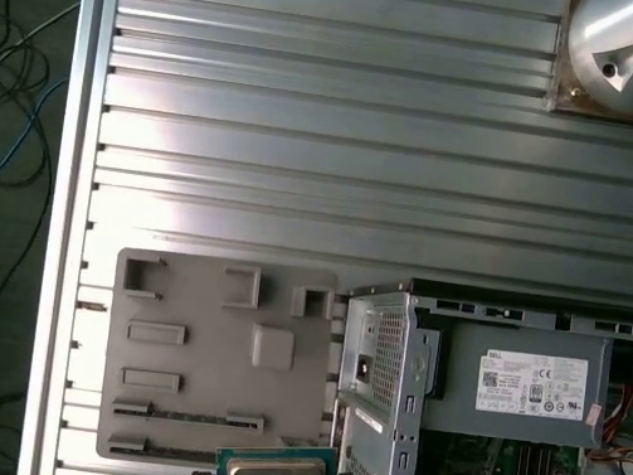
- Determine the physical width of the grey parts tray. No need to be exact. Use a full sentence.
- The span of the grey parts tray from edge to edge is 22 centimetres.
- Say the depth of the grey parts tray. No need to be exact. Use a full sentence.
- The grey parts tray appears at a camera distance of 49 centimetres.
